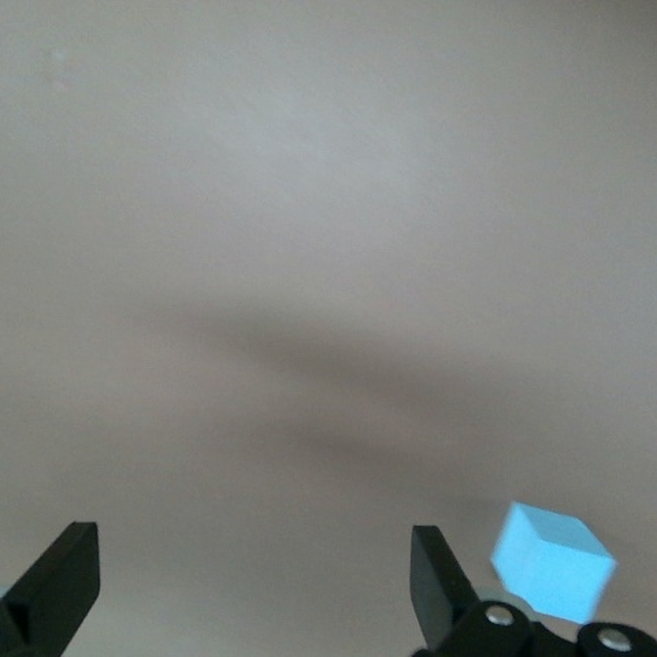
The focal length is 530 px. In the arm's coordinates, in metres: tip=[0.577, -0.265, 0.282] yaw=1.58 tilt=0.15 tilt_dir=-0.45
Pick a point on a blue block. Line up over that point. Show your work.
Blue block: at (552, 561)
Spot straight below the gripper: (300, 332)
Offset right in the picture ≈ 0.199 m
Offset up in the picture ≈ -0.177 m
Picture right, in the arm's axes = (cos(yaw), sin(yaw)) = (cos(1.58), sin(1.58)) = (-0.009, 1.000)
Picture up, in the arm's axes = (-sin(yaw), cos(yaw)) = (-1.000, -0.009)
Move = offset right × picture right + offset up × picture up = 0.199 × (-0.009, 1.000) + (-0.177) × (-1.000, -0.009) = (0.175, 0.201) m
New position = tip + move = (0.577, -0.265) + (0.175, 0.201) = (0.752, -0.064) m
Length of the move = √(0.175² + 0.201²) = 0.267 m
Already lined up (within 0.02 m)? 0.267 ≥ 0.02, so no
